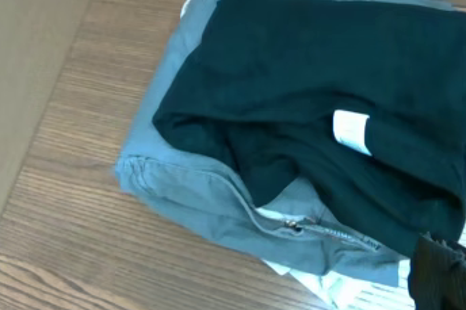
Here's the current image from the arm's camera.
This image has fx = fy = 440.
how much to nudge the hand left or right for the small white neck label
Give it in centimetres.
11.0cm to the right

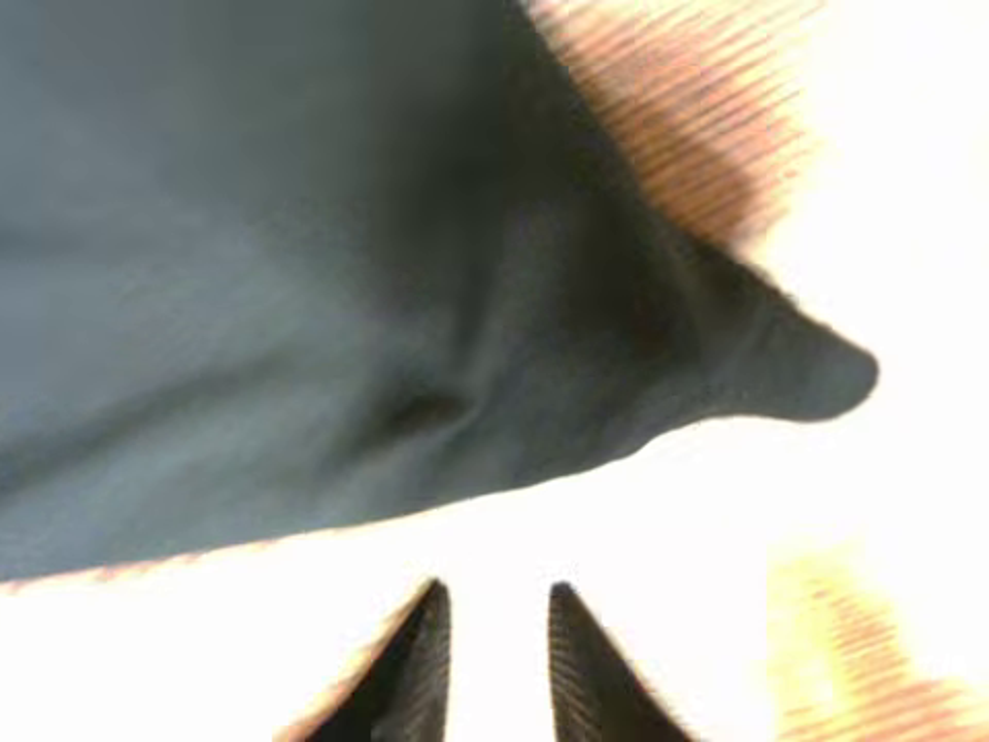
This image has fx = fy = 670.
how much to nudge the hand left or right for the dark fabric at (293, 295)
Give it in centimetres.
4.5cm to the left

